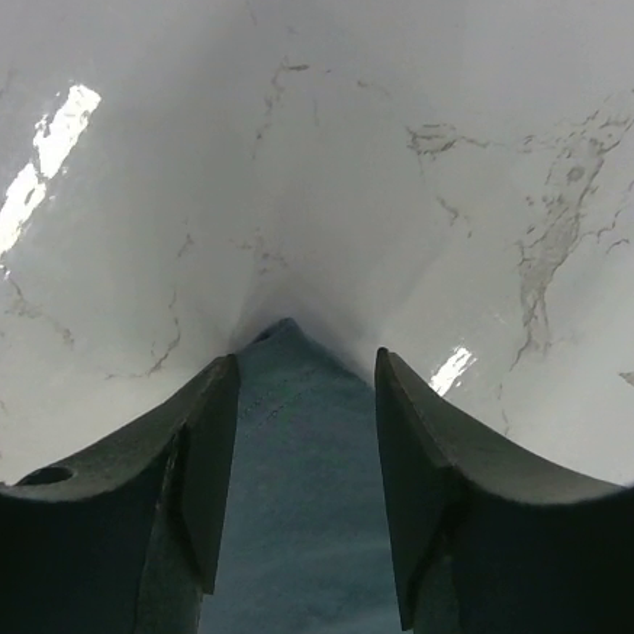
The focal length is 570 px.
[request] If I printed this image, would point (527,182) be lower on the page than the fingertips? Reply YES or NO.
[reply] NO.
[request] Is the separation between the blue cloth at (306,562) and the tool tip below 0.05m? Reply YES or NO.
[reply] NO.
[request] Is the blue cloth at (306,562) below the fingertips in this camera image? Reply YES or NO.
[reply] YES.
